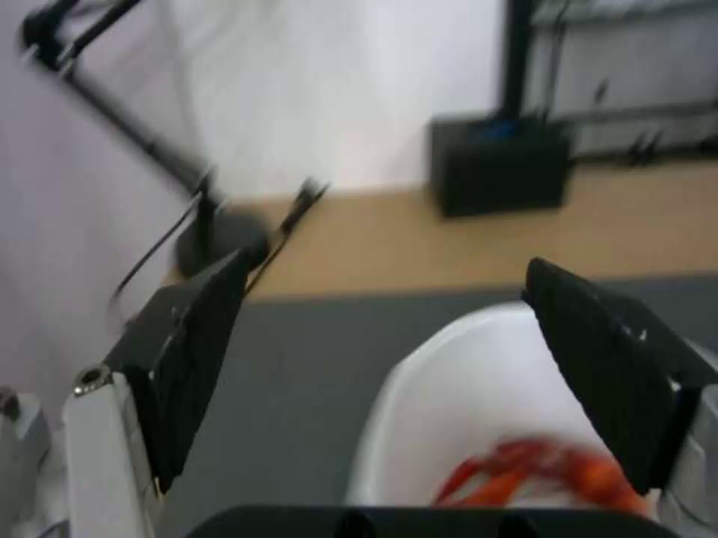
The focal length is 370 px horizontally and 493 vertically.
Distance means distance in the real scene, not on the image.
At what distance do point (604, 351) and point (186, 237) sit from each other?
556mm

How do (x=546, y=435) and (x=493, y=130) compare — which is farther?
(x=493, y=130)

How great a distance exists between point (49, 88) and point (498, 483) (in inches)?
31.04

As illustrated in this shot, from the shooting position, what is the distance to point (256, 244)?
0.542 metres

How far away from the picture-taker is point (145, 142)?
19.04 inches

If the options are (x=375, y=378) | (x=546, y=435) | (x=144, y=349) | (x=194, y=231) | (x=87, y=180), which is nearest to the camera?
(x=144, y=349)

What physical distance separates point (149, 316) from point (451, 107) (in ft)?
2.091

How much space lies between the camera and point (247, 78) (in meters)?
0.637

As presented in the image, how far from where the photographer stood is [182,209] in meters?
0.690

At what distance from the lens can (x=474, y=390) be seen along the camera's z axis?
10.73 inches

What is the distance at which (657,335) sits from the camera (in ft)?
0.266

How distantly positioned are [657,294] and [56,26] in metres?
0.744

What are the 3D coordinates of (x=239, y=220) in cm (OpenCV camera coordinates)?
(-19.0, -5.8, 58.8)

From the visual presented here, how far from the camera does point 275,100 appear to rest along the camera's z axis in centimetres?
65.0

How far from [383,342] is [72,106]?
62.3cm

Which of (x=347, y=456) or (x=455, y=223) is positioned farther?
(x=455, y=223)

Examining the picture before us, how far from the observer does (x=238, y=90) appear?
25.38 inches

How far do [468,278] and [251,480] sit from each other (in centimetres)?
31.7

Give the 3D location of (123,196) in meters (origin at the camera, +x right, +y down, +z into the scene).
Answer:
(-0.440, -0.102, 0.682)

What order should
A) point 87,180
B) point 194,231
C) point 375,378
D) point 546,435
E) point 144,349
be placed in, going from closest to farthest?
1. point 144,349
2. point 546,435
3. point 375,378
4. point 194,231
5. point 87,180

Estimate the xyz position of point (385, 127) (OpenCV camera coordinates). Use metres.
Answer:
(0.050, -0.192, 0.663)

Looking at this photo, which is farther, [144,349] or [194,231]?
[194,231]

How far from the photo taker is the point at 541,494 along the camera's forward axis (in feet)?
0.841
